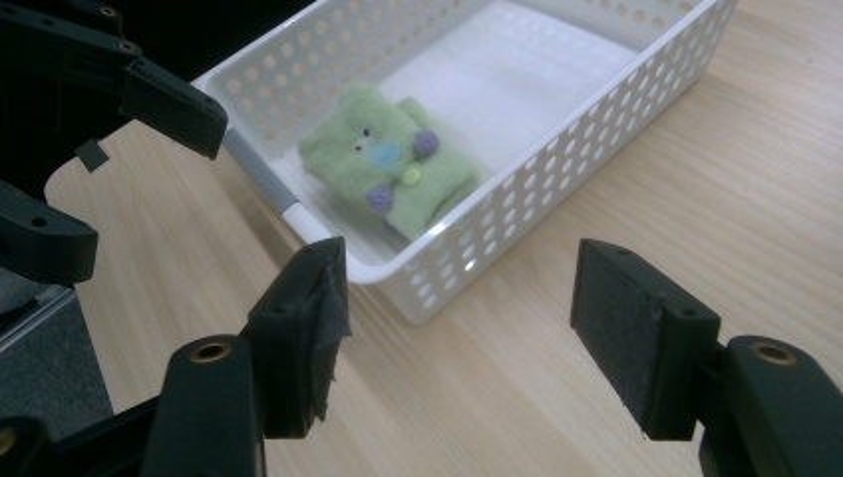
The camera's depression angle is 57 degrees.
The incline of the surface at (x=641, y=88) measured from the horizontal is 86 degrees.
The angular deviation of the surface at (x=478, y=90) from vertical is 89 degrees.
